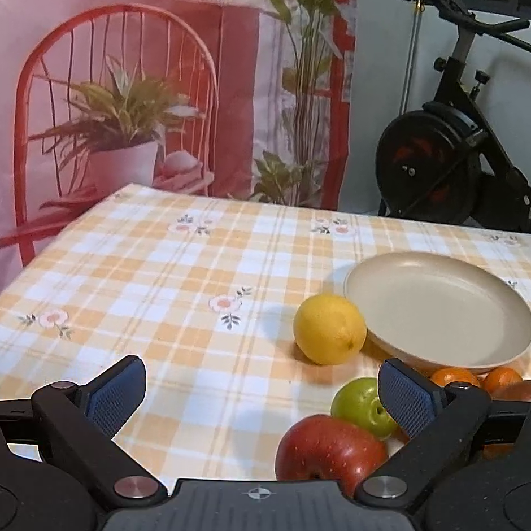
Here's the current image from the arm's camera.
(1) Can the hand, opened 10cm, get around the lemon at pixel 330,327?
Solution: yes
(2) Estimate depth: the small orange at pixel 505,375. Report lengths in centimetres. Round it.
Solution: 28cm
